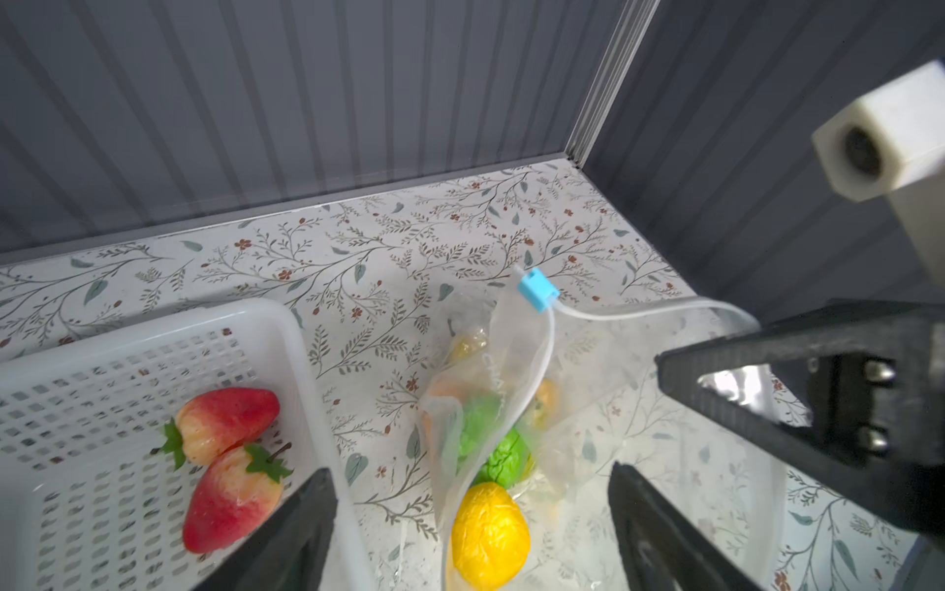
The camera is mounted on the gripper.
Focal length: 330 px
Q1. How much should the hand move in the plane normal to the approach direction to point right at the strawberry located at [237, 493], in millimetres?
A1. Left 175 millimetres, down 148 millimetres.

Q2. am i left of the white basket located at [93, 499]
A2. No.

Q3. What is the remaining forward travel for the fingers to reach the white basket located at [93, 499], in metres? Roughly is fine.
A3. 0.12 metres.

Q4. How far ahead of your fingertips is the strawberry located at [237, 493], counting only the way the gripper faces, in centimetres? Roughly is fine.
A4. 10 centimetres.

